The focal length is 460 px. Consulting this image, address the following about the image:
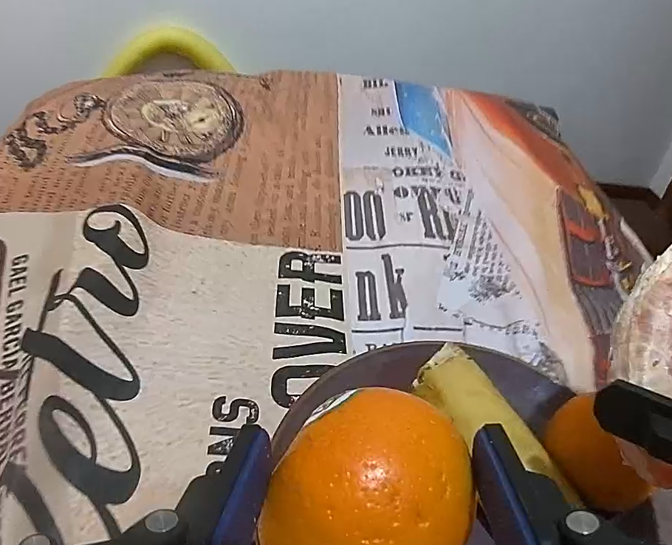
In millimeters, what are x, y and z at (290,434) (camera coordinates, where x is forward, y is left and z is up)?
(183, 20, -68)

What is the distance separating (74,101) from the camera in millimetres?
345

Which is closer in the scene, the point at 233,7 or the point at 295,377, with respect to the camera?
the point at 295,377

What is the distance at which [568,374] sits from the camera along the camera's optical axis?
24.5 cm

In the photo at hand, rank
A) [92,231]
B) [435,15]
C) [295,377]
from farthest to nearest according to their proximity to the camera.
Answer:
[435,15] → [92,231] → [295,377]

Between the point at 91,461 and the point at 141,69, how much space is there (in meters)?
1.07

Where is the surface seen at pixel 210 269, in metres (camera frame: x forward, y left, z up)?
(0.278, 0.078, 0.003)

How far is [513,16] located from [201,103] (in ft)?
3.82

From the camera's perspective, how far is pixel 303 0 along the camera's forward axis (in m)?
1.00

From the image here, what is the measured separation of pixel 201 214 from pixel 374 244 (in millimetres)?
125

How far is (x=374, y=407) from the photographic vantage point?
110 millimetres

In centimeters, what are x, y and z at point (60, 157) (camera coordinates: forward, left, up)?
(30.3, 21.7, 9.5)

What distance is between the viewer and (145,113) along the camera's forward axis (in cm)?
35.6

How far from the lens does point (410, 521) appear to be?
8.9 centimetres

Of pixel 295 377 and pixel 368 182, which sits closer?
pixel 295 377

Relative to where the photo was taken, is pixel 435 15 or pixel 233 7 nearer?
pixel 233 7

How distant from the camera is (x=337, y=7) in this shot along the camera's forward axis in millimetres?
1038

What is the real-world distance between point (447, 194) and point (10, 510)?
36.3 centimetres

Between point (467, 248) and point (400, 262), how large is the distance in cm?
5.6

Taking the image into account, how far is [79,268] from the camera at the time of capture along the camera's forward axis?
0.24 metres

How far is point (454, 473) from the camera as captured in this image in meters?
0.10

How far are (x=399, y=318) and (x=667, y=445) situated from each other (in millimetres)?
185

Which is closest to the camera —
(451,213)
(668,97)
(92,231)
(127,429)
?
(127,429)
